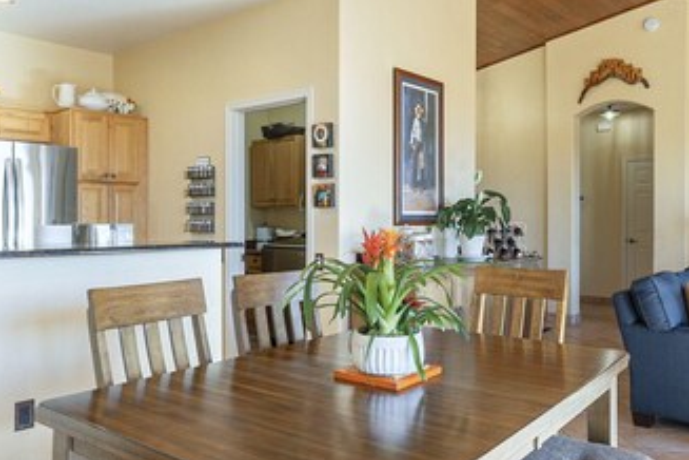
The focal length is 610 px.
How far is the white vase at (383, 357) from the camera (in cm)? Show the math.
Edges: (350, 354), (424, 352)
True size ≈ 19.8 cm
Size in pixels = √((424 - 350)² + (354 - 352)²) = 74 px
Distance = focal length · true size / size in pixels = 610 · 19.8 / 74 = 163.2 cm
